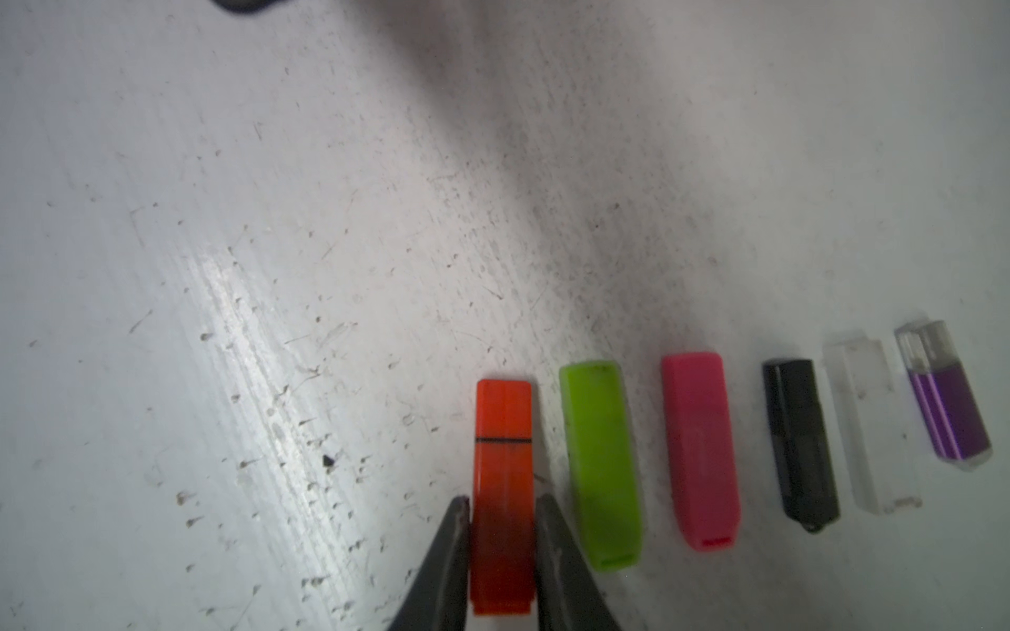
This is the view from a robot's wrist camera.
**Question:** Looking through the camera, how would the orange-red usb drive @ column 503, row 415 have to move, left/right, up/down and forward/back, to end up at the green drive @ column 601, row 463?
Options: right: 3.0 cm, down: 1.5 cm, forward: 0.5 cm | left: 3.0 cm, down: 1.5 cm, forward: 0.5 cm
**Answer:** right: 3.0 cm, down: 1.5 cm, forward: 0.5 cm

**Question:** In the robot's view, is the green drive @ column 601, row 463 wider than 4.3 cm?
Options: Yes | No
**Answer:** No

